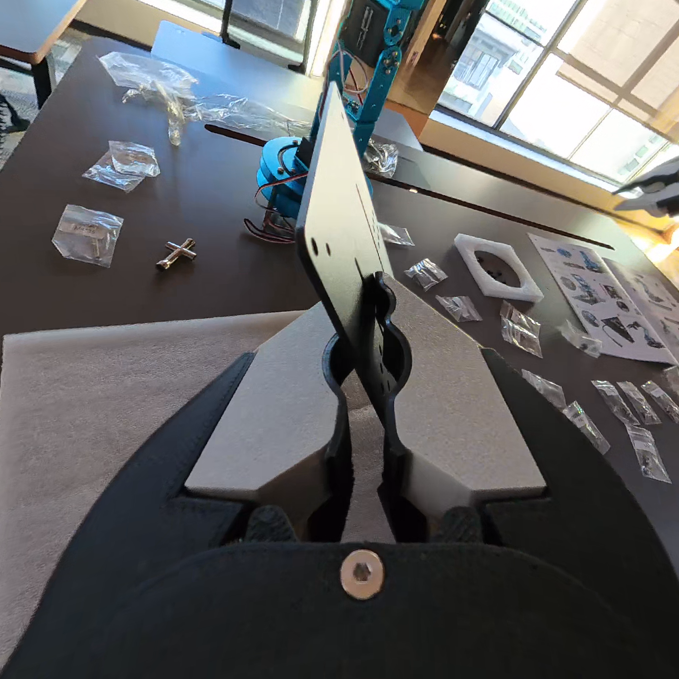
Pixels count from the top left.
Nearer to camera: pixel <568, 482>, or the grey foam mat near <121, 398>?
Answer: Pixel <568, 482>, by the look of it.
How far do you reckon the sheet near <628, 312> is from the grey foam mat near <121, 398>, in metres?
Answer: Estimated: 0.750 metres.
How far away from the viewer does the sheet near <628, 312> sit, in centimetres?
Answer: The camera is 61.6 centimetres from the sheet near <628, 312>.
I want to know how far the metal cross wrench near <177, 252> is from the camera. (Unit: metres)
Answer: The metal cross wrench near <177, 252> sits about 0.343 metres away.
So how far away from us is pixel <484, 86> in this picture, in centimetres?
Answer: It's 345.0 centimetres away.
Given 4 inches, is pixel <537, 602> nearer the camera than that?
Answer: Yes.
